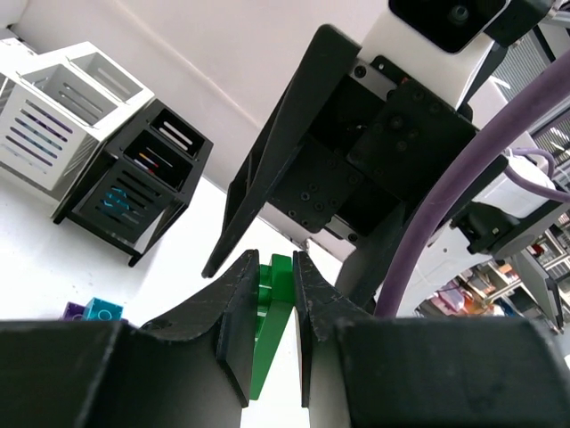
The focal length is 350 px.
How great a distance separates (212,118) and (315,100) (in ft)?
2.06

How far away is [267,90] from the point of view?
0.71m

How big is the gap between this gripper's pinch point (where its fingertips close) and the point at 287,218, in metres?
0.72

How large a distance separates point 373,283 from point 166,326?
10.5 centimetres

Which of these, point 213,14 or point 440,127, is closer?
point 440,127

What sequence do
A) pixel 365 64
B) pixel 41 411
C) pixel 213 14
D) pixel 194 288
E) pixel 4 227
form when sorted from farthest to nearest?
pixel 213 14 → pixel 194 288 → pixel 4 227 → pixel 365 64 → pixel 41 411

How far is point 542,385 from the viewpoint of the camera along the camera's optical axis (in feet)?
0.10

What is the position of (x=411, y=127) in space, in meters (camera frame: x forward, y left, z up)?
(0.168, -0.060, 0.044)

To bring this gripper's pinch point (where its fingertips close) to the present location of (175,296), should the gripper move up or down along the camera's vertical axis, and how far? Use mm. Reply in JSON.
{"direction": "down", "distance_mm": 90}

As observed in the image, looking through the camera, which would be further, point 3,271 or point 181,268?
point 181,268

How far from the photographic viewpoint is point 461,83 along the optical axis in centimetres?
16.0

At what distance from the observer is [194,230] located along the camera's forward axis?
0.60m

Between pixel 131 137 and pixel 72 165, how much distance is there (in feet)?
0.23

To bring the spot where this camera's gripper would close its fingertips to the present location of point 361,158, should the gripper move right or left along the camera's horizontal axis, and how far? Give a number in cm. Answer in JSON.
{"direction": "right", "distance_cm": 4.3}

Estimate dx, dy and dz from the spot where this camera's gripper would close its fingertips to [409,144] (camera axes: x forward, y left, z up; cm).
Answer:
(2.1, -6.6, 5.3)

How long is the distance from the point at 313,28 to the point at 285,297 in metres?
0.64

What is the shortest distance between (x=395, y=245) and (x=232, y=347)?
0.10m

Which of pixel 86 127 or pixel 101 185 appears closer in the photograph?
pixel 86 127

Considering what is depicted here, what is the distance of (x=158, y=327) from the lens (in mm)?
71

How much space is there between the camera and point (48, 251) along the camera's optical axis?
0.38 metres

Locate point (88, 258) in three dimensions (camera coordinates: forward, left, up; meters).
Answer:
(0.414, 0.238, -0.047)

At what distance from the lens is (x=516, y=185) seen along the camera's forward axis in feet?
1.21

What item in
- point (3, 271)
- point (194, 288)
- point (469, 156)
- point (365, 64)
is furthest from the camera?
point (194, 288)

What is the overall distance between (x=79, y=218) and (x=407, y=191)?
15.92 inches

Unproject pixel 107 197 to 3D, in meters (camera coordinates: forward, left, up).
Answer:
(0.406, 0.211, 0.025)

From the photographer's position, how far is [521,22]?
0.14 meters

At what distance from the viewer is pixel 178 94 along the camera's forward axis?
706 mm
